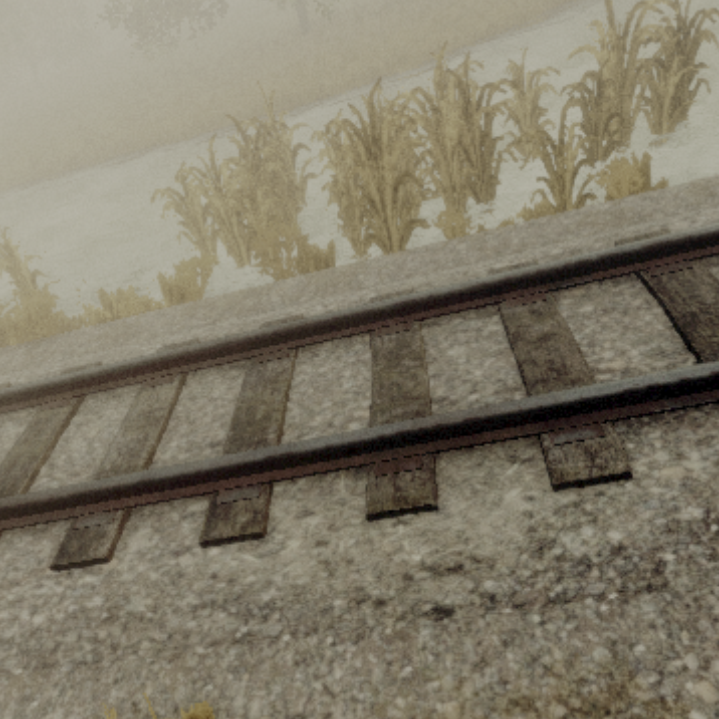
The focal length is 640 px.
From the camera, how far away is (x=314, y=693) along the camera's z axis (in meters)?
2.85

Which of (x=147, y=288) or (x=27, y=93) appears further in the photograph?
(x=27, y=93)

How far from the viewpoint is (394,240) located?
25.0 ft

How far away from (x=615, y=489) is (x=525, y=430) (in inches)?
23.4

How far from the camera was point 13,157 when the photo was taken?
20896mm

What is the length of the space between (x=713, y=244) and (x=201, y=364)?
155 inches

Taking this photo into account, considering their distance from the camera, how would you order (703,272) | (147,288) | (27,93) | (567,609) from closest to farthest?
(567,609), (703,272), (147,288), (27,93)

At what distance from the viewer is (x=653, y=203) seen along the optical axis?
602 centimetres

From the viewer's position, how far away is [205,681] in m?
3.05

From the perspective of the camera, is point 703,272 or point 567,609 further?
point 703,272

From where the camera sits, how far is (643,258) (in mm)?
4761

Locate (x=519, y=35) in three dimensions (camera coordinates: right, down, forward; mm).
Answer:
(3923, -7935, 16793)

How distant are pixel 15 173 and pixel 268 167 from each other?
14008 millimetres

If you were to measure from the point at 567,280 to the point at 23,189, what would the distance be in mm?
18161

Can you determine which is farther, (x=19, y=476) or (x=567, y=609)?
(x=19, y=476)

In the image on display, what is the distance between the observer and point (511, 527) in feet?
10.5

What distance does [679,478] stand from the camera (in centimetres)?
317

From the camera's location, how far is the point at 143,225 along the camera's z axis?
501 inches

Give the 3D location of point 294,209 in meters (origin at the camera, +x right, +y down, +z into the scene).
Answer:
(-0.96, -2.15, 9.58)

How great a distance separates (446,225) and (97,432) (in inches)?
163

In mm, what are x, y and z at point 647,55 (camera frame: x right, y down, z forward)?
(5359, -5612, 12709)

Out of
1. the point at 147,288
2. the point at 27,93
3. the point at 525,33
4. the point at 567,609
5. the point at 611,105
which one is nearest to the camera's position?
the point at 567,609

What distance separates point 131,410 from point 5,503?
1.19 metres
